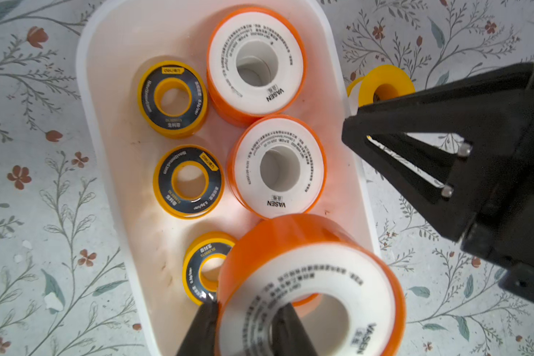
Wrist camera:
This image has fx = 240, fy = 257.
Tell me the width of the orange spool at [243, 48] in the real world. (in cm)
7.5 cm

what depth is the orange spool at [243, 48] at
(in cm)
17.8 cm

